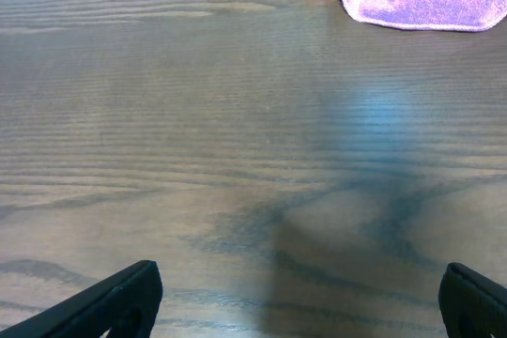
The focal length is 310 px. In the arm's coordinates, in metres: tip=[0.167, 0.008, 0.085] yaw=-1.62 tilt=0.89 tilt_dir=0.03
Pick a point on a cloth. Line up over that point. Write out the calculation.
Cloth: pixel (467, 15)
Going straight down, the gripper lands at: (311, 293)
Gap right in the image ≈ 0.134 m
Gap up in the image ≈ 0.216 m
Image right, in the arm's axes = (cos(yaw), sin(yaw)) = (cos(-1.62), sin(-1.62)) = (-0.049, -0.999)
Image up, in the arm's axes = (-sin(yaw), cos(yaw)) = (0.999, -0.049)
Move = gap right × image right + gap up × image up = 0.134 × (-0.049, -0.999) + 0.216 × (0.999, -0.049) = (0.209, -0.144) m
Goal = tip + move = (0.167, 0.008) + (0.209, -0.144) = (0.376, -0.136) m
Length of the move = √(0.209² + (-0.144)²) = 0.254 m
Lined up already (within 0.02 m)? 0.254 ≥ 0.02, so no
